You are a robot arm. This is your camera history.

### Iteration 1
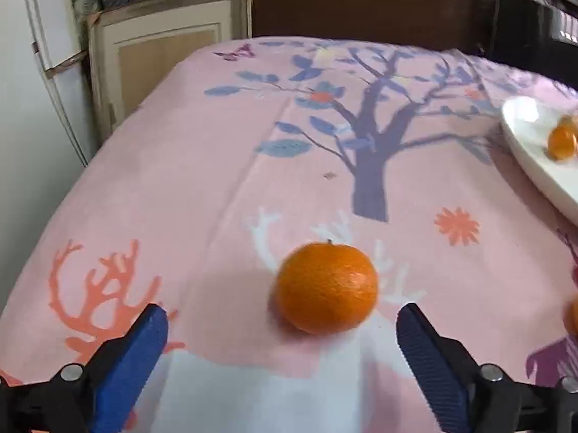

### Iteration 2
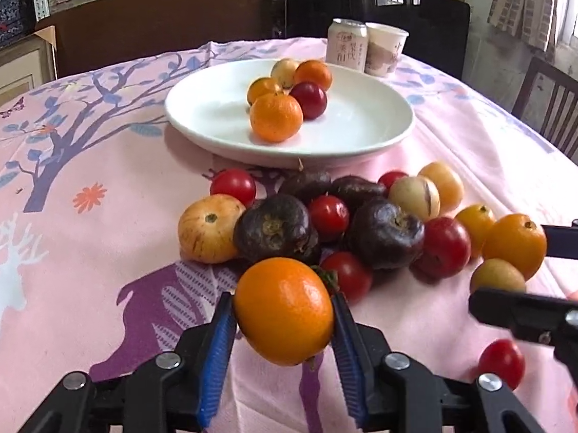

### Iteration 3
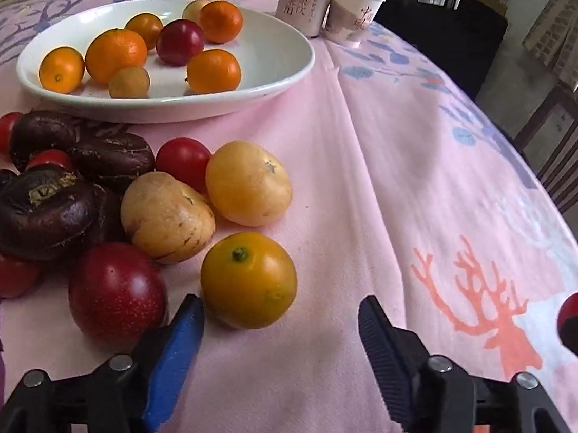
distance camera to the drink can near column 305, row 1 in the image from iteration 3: 319 millimeters
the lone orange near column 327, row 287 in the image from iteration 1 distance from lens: 124 millimeters
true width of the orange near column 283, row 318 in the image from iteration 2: 34 millimeters
